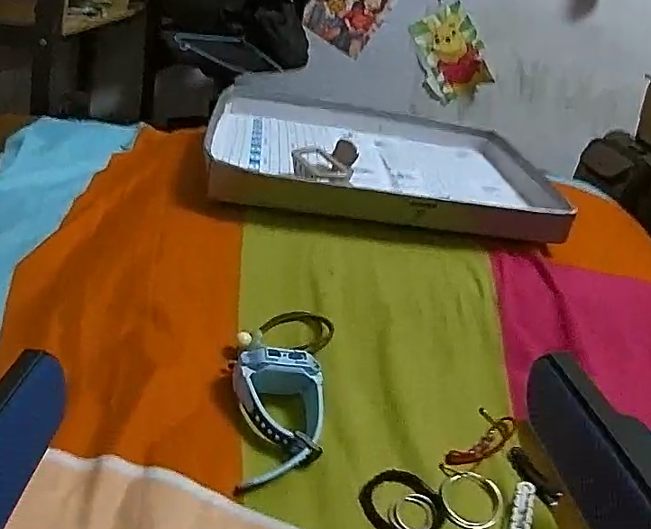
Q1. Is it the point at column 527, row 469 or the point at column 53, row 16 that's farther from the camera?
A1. point at column 53, row 16

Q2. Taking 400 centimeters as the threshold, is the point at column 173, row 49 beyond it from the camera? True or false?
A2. false

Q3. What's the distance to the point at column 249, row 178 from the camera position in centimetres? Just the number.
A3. 44.0

